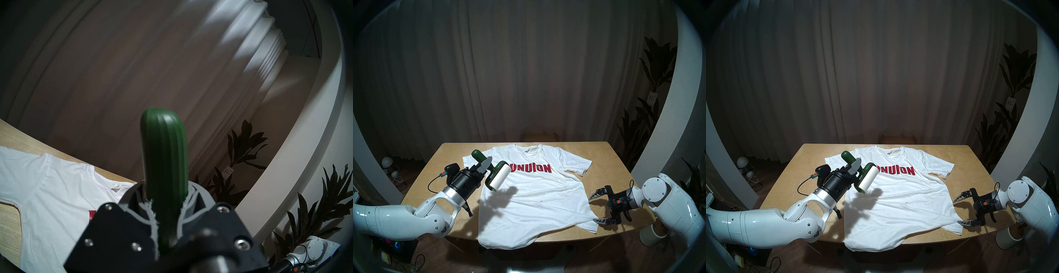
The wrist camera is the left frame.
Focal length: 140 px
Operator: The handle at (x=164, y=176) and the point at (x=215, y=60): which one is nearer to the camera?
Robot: the handle at (x=164, y=176)
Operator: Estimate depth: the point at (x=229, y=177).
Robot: 1396mm
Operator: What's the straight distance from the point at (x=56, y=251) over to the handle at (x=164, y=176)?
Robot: 247mm
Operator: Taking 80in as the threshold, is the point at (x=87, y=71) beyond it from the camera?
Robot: no
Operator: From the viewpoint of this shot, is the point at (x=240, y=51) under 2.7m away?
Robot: yes
